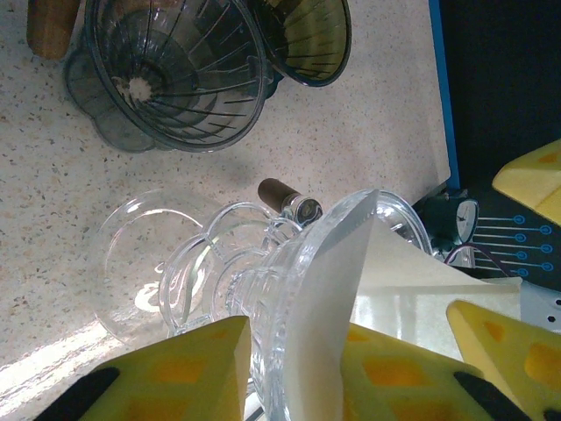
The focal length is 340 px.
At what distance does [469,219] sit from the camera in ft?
1.83

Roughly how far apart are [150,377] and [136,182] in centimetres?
20.8

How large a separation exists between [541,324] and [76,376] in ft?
1.33

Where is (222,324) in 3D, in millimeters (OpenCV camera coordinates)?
(-14, 28, 84)

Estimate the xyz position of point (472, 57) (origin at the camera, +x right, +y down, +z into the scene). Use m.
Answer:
(0.338, -0.269, 0.595)

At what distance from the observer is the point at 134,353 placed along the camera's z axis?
69 millimetres

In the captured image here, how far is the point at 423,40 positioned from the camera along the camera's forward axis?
1.794ft

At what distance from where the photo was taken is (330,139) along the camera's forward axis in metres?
0.39

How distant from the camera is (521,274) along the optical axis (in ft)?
2.13

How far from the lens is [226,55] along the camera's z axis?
225 millimetres

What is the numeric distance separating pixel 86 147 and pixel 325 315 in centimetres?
21.3

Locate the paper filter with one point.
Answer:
[408, 285]

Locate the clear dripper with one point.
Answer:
(263, 281)

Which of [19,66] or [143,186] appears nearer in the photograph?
[19,66]

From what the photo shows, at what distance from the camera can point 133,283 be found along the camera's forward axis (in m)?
0.25

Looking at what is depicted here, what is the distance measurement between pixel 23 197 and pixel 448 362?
0.23m

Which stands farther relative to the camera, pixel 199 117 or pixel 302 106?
pixel 302 106

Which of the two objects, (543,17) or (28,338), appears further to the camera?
(543,17)

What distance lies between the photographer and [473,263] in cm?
71.1
